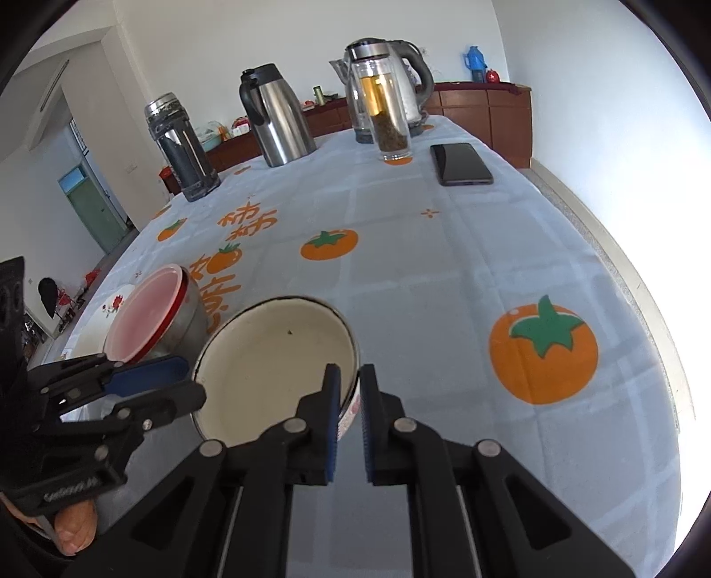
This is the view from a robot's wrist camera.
<question>What's the as-the-crow-flies distance from the spot at <524, 166> to the cream enamel bowl at <276, 365> (meters)? Digits only.</question>
<answer>2.636</answer>
<question>How far does the cream enamel bowl at <276, 365> lie from the point of view of this shot (meters)? Digits only.</question>
<answer>0.159</answer>
<question>What's the camera's distance to the spot at <470, 138> (meters)? Digits only.</question>
<answer>0.418</answer>
<question>Need the farther of the spot at <557, 179> and the spot at <486, 413> from the camera.</question>
<answer>spot at <557, 179></answer>
<question>Estimate, in the real 3D scene, the distance from the spot at <541, 335> to the spot at <470, 138>. Measure in meters. Digits only.</question>
<answer>0.448</answer>
<question>Say the depth of the spot at <347, 110>. Measure in meters. Digits only.</question>
<answer>1.749</answer>
<question>how far away is the spot at <247, 382> from the camera in this shot
Measure in meters. Digits only.</question>
<answer>0.157</answer>
<question>Which of the spot at <524, 166> or the spot at <541, 335> is the shorter distance from the camera?</question>
<answer>spot at <541, 335></answer>
